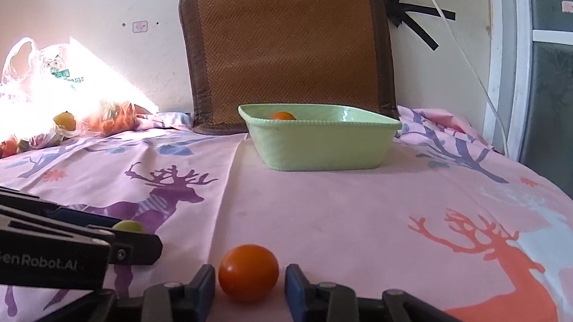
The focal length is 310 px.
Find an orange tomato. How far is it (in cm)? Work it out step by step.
Position in the image: (249, 268)
Edges: (248, 244), (248, 301)
Apparent span = 301 − 244 = 57 px
Physical span ≈ 2.6 cm
Depth = focal length × physical span / apparent span = 310 × 2.6 / 57 = 14.1 cm
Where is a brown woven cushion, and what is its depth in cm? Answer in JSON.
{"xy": [302, 32], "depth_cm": 49.3}
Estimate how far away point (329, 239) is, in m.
0.20
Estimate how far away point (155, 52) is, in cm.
54.9
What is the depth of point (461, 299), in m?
0.14
